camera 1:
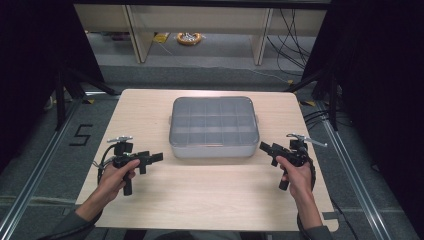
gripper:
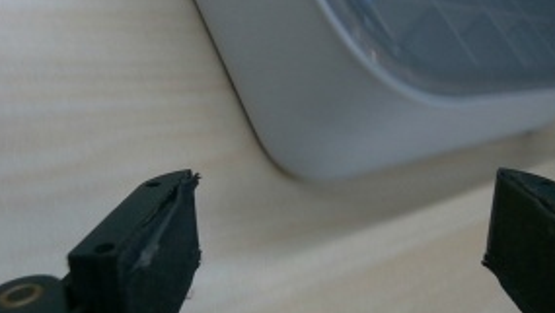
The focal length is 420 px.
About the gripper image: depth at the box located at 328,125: 17 cm
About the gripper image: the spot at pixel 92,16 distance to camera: 20 cm
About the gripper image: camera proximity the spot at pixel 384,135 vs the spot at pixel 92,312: The spot at pixel 92,312
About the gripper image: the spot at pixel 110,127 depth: 17 cm
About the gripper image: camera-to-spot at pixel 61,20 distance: 19 cm
